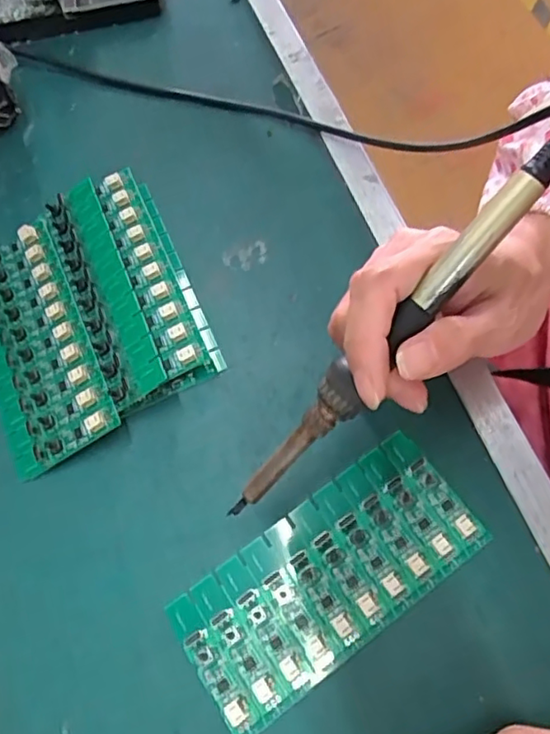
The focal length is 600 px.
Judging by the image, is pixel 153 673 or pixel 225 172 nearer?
pixel 153 673

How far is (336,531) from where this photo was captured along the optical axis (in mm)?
287

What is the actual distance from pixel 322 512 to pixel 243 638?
0.213 ft

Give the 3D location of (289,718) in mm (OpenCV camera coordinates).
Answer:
(6, 146, 261)

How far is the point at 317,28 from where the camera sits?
59.48 inches

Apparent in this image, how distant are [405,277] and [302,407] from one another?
10.9cm

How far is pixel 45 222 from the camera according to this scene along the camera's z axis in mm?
350

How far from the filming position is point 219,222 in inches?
14.23

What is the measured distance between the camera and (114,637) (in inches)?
11.04

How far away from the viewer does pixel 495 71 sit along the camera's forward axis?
64.45 inches

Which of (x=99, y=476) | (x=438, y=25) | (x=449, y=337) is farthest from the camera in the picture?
(x=438, y=25)

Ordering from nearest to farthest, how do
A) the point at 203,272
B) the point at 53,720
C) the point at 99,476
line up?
the point at 53,720 → the point at 99,476 → the point at 203,272

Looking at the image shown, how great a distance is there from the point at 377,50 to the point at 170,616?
1.637 m

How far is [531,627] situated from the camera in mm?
267

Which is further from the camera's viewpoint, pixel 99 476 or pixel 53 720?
pixel 99 476

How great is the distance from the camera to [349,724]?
26.0cm

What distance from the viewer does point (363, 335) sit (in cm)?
22.8

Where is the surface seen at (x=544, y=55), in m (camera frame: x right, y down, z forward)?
(0.745, -0.860, 1.627)

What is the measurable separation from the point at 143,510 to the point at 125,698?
0.262 ft

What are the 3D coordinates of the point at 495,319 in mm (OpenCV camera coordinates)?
(89, -20, 245)

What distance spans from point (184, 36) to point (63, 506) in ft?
1.067

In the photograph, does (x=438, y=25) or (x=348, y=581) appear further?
(x=438, y=25)

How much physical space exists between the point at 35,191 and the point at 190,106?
4.58 inches
